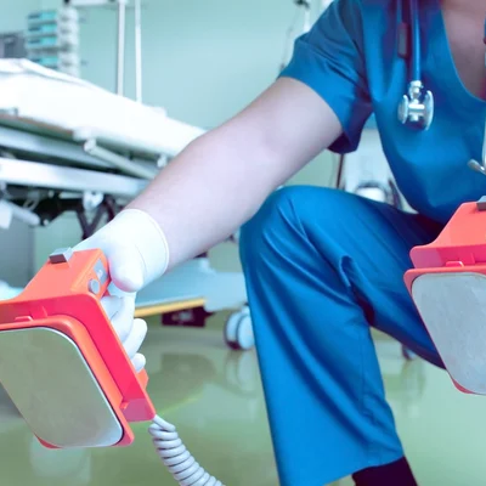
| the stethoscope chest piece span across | 46 mm. |
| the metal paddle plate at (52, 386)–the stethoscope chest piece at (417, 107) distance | 462 mm. |
